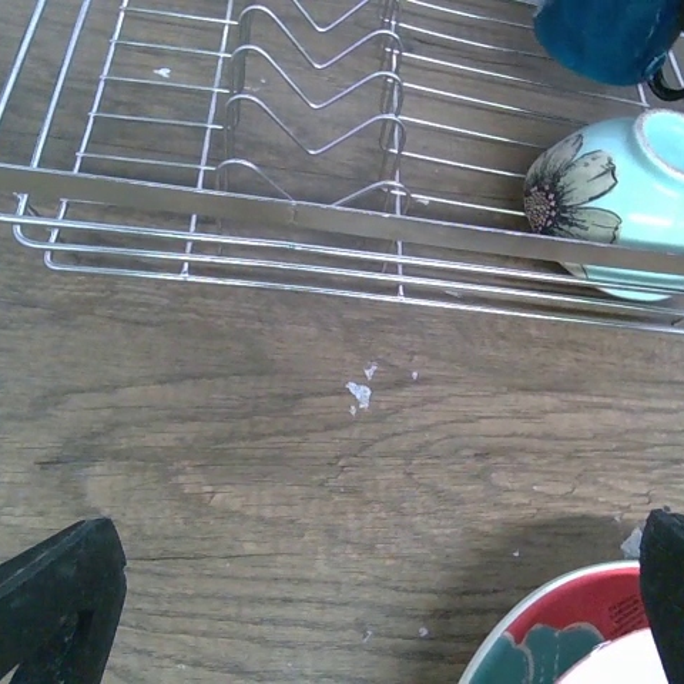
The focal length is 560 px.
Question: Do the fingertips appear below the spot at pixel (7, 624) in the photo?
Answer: No.

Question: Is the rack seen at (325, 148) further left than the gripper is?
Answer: Yes.

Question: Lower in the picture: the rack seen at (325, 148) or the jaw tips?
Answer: The jaw tips.

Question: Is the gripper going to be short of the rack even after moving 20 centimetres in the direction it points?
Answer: Yes.

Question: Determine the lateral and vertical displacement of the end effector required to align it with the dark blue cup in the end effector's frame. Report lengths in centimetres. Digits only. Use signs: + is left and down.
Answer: [-13.9, -9.8]

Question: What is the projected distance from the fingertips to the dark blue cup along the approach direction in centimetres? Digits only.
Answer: 29.8

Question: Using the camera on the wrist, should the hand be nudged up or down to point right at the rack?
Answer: up

